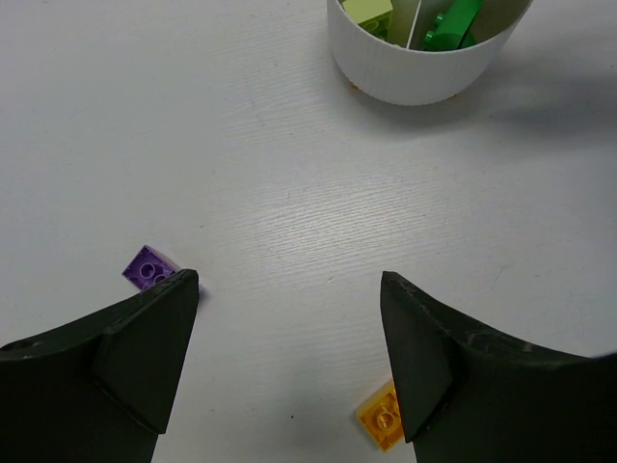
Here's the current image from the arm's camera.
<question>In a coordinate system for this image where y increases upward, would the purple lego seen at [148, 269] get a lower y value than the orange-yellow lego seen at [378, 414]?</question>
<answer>no</answer>
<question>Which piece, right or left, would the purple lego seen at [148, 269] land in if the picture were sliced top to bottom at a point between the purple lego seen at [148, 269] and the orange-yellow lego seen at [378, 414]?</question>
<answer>left</answer>
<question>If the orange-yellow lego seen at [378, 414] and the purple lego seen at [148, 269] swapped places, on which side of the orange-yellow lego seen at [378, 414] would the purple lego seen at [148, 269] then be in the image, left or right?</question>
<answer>right</answer>
